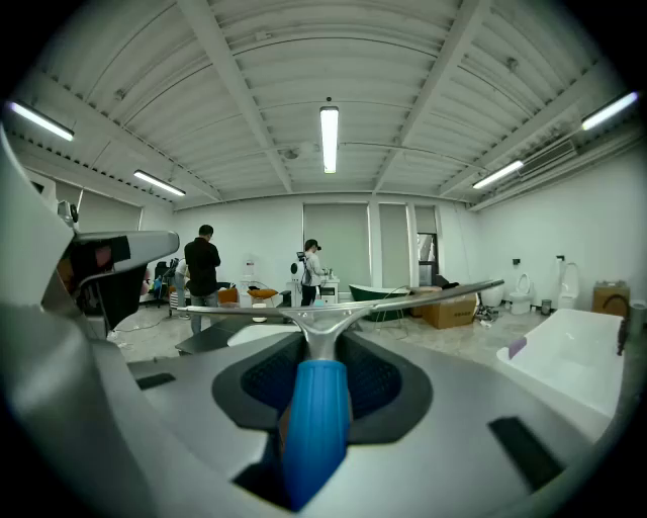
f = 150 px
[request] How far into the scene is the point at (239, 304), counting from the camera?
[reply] 2.99 m from the camera.
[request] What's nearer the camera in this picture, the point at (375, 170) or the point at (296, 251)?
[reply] Looks like the point at (375, 170).
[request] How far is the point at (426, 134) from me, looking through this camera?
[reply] 1.53 m from the camera.
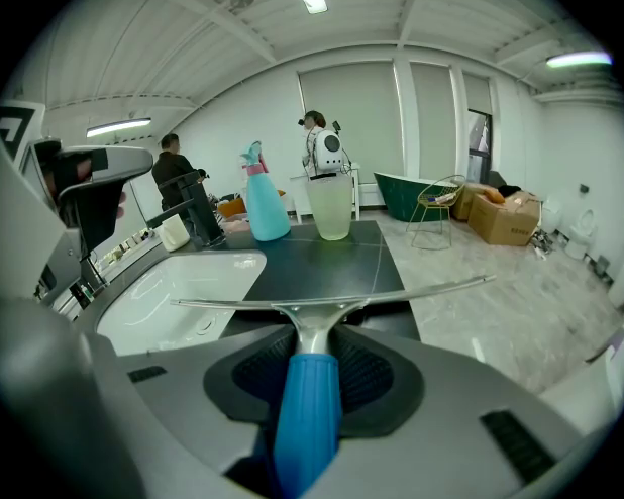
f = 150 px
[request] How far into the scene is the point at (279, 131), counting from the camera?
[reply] 2.18 m from the camera.
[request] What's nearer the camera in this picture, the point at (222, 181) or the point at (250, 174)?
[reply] Looks like the point at (250, 174).
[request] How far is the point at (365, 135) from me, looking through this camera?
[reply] 2.01 m from the camera.
